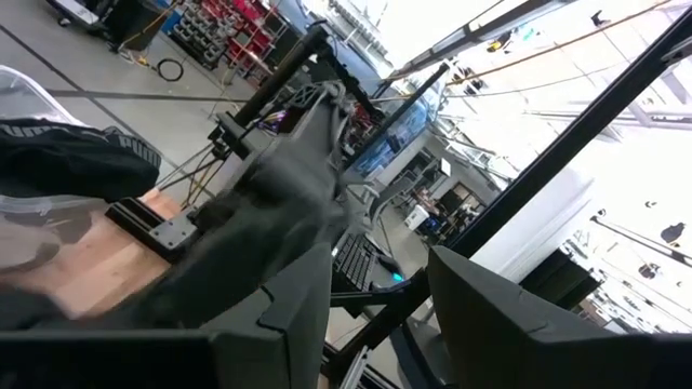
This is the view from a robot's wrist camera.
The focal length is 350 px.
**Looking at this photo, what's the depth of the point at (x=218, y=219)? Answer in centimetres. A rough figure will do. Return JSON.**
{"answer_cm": 22}

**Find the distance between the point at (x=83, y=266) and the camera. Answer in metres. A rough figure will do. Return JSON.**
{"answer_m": 0.52}

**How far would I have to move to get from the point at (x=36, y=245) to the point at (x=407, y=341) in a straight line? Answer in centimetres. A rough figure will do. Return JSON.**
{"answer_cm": 189}

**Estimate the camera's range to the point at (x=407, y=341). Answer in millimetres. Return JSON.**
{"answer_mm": 2000}

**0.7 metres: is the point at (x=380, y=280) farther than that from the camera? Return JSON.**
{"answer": true}

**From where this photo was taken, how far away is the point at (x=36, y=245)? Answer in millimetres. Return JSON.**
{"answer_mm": 419}

